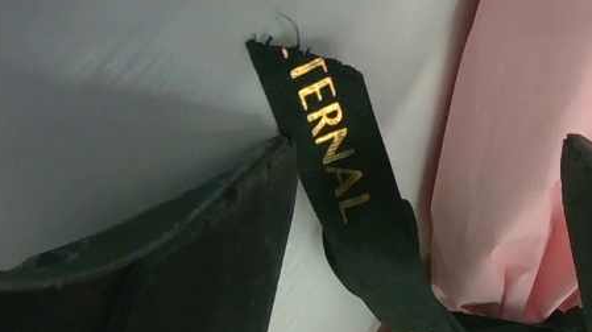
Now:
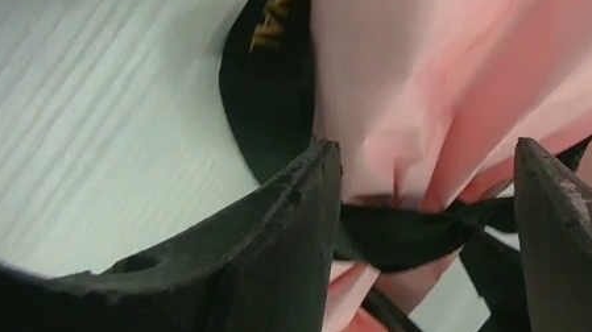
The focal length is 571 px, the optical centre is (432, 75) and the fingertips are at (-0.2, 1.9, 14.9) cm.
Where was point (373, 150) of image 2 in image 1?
[496, 260]
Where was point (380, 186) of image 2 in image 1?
[492, 295]
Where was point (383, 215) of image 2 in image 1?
[493, 324]
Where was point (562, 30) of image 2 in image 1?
out of view
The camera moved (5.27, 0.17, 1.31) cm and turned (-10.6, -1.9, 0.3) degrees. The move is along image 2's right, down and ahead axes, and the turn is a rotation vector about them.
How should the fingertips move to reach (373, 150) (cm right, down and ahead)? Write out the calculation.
Match in image 1: (496, 260)
Lens distortion: small
Corrected for the turn = (496, 260) rotated by (10.6, 1.9, -0.3) degrees = (513, 149)
Shift in x = 513 − 373 = 140 px
Pixels from centre = 513 − 432 = 81 px
Depth = (focal length × move right − pixels from centre × move ahead) / shift = (571 × 5.27 − 81 × 1.31) / 140 = (3009.17 − 106.11) / 140 = 2903.06 / 140 = 20.7 cm
Right of the camera = (x − centre x) × depth / focal length = (373 − 432) × 20.7 / 571 = -2.1 cm
Down from the camera = (y − centre y) × depth / focal length = (150 − 75) × 20.7 / 571 = 2.7 cm
Offset = (right, down, depth) − fingertips = (-2.1, 2.7, 20.7) − (-0.2, 1.9, 14.9) = (-1.9, 0.8, 5.8) cm
If I closed now, would that point be between the fingertips? no
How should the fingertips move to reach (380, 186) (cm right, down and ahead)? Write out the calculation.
Match in image 1: (492, 295)
Lens distortion: small
Corrected for the turn = (492, 295) rotated by (10.6, 1.9, -0.3) degrees = (509, 181)
Shift in x = 509 − 380 = 129 px
Pixels from centre = 509 − 432 = 77 px
Depth = (focal length × move right − pixels from centre × move ahead) / shift = (571 × 5.27 − 77 × 1.31) / 129 = (3009.17 − 100.87) / 129 = 2908.3 / 129 = 22.5 cm
Right of the camera = (x − centre x) × depth / focal length = (380 − 432) × 22.5 / 571 = -2.0 cm
Down from the camera = (y − centre y) × depth / focal length = (186 − 75) × 22.5 / 571 = 4.4 cm
Offset = (right, down, depth) − fingertips = (-2.0, 4.4, 22.5) − (-0.2, 1.9, 14.9) = (-1.8, 2.5, 7.6) cm
If I closed now, would that point be between the fingertips? no
